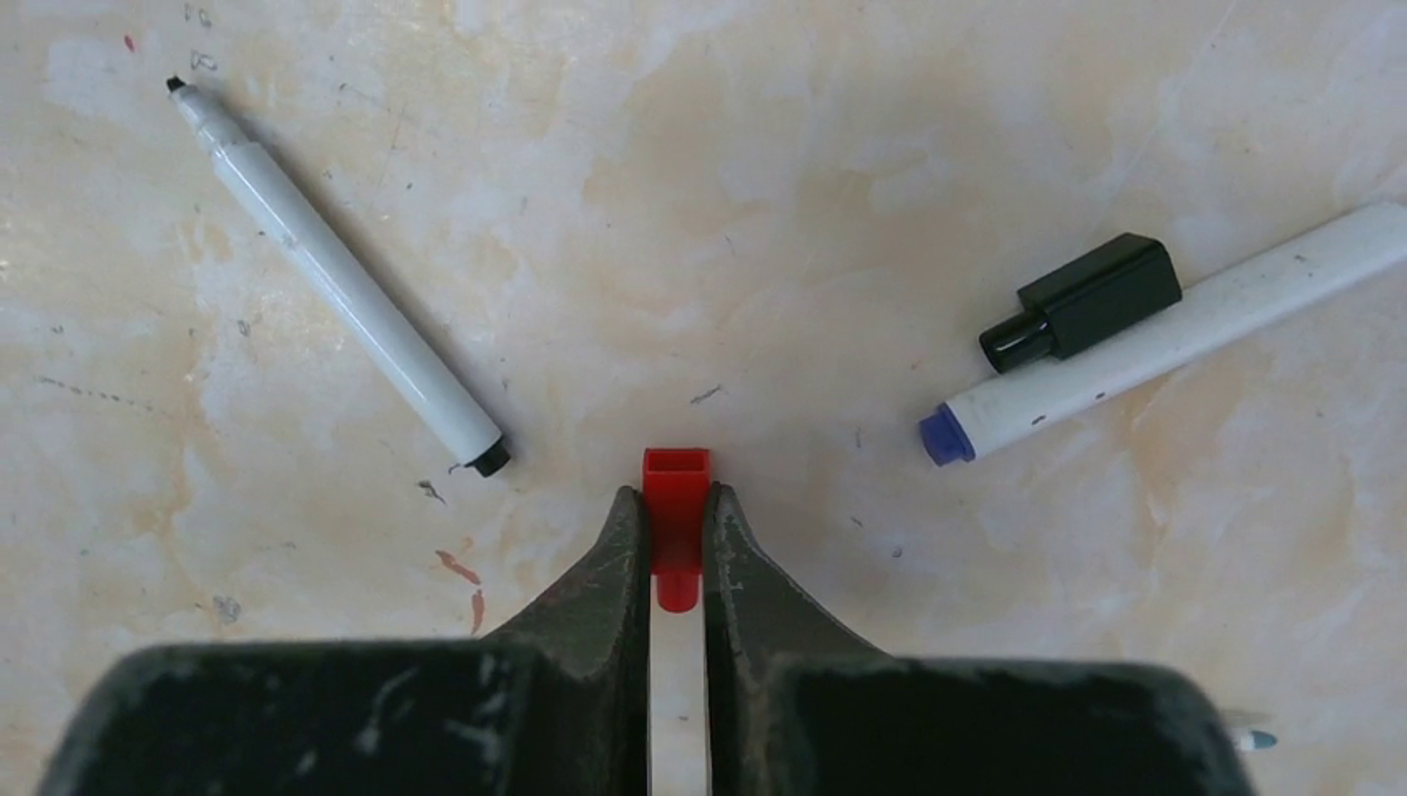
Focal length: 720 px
Which way should the camera turn, right or left, for the black cap seen at (1087, 299) to still be visible after whatever is at the centre of the current view has left the frame? Answer: right
If the image were rotated 180 degrees, which side of the black-tipped pen seen at (332, 274) would the blue-tipped pen seen at (1162, 339) be on, left or right? Answer: left
If the picture were reflected across its vertical centre line, is the blue-tipped pen seen at (1162, 339) then to the right or left of the black-tipped pen seen at (332, 274)? Answer: left
To grab the black cap seen at (1087, 299) from the side while staying clear of the small red pen cap seen at (676, 485), approach from its left or right side, camera's view? Answer: right
